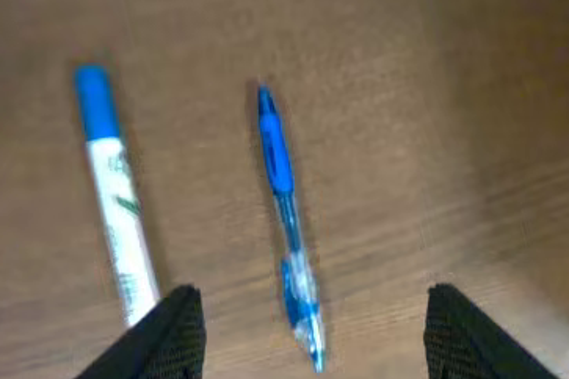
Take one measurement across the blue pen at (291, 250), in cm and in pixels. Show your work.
Physical span: about 14.7 cm
Edges: (259, 88), (315, 369)
Span in pixels = sqrt((315 - 259)^2 + (369 - 88)^2) = 287 px
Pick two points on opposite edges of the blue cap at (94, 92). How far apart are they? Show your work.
Physical span: about 3.9 cm
Edges: (90, 64), (102, 136)
Span in pixels = sqrt((102 - 90)^2 + (136 - 64)^2) = 73 px
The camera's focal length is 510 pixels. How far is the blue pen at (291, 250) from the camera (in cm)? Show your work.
Depth = focal length * physical span / span in pixels = 510 * 14.7 / 287 = 26.1 cm
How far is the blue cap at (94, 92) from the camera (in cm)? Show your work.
Depth = focal length * physical span / span in pixels = 510 * 3.9 / 73 = 27.2 cm
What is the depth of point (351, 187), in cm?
26.7
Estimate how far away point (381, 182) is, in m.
0.267
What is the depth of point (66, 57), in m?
0.275
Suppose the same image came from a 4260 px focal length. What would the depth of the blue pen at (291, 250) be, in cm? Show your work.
Depth = focal length * physical span / span in pixels = 4260 * 14.7 / 287 = 218.2 cm
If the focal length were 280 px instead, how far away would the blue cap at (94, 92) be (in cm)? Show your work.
Depth = focal length * physical span / span in pixels = 280 * 3.9 / 73 = 15.0 cm
